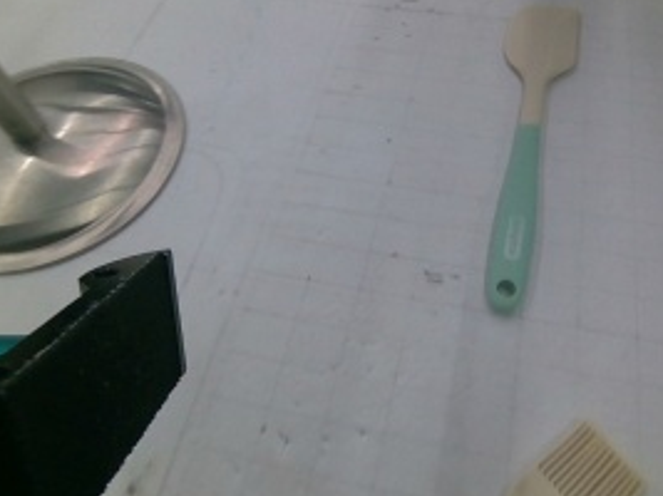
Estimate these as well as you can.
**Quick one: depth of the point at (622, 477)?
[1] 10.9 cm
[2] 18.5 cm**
[2]

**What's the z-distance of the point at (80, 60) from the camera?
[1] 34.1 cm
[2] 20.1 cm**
[1]

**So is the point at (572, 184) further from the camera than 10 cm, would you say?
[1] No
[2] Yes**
[2]

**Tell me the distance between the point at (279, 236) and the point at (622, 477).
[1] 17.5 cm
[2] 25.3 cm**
[1]

